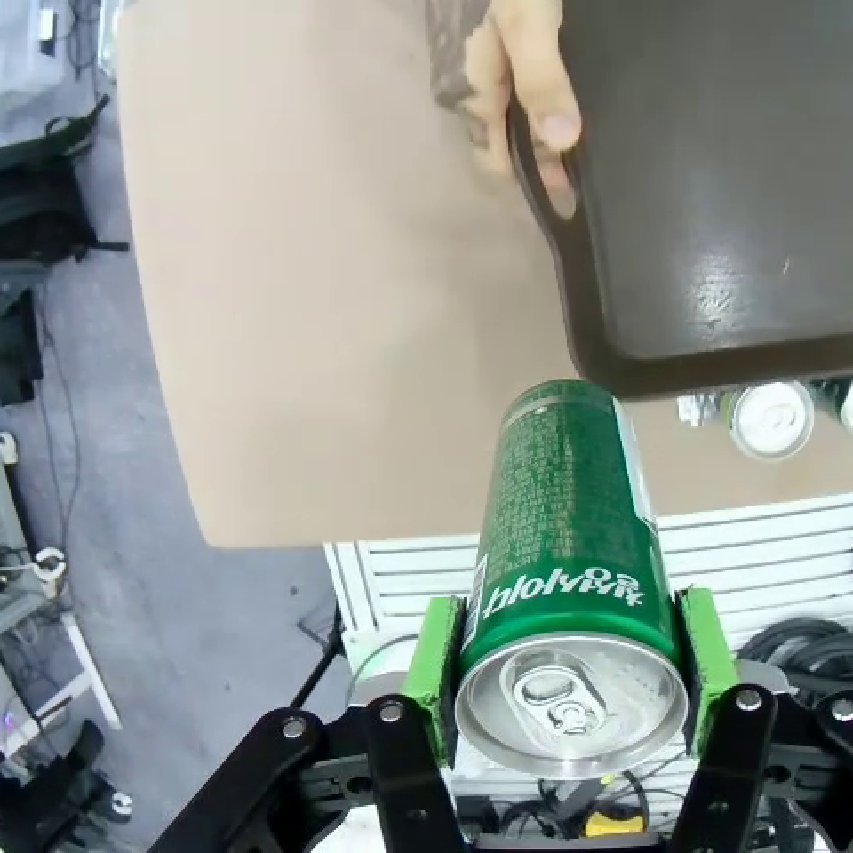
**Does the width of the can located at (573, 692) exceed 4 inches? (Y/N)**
N

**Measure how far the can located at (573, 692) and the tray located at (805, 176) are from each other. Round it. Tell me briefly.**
Straight line: 13 inches.

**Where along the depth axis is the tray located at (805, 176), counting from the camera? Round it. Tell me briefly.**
Roughly 12 inches.

